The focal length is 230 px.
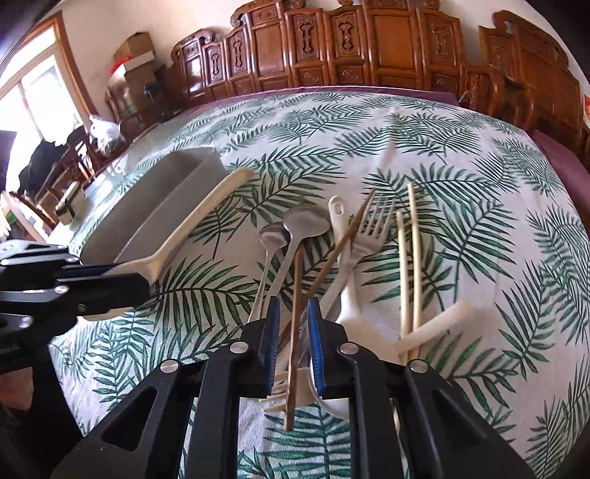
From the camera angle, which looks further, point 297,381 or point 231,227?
point 231,227

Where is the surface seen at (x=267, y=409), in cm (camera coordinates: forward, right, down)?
(11.5, -1.6, 10.0)

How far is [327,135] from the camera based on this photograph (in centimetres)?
31.3

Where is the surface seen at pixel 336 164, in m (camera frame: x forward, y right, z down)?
(0.260, 0.052, -0.103)

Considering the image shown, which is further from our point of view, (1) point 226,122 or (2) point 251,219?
(1) point 226,122

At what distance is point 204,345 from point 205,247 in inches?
4.00

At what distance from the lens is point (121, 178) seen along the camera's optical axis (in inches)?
18.67

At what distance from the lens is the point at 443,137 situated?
26.6 cm

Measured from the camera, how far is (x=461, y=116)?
31.4cm

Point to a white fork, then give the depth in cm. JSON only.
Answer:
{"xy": [372, 228], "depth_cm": 18.7}

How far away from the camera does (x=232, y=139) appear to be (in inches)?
15.27

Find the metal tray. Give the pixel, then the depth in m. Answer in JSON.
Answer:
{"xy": [177, 166], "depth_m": 0.297}

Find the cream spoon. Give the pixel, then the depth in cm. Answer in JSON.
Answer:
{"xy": [192, 225], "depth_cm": 13.0}

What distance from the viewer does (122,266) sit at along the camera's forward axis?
0.317 feet

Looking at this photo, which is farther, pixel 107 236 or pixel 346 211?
pixel 107 236

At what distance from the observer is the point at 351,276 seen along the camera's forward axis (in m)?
0.16

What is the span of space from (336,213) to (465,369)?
0.540ft

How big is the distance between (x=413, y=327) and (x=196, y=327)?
0.16 metres

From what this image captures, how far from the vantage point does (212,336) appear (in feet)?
0.52

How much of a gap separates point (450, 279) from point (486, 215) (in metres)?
0.10
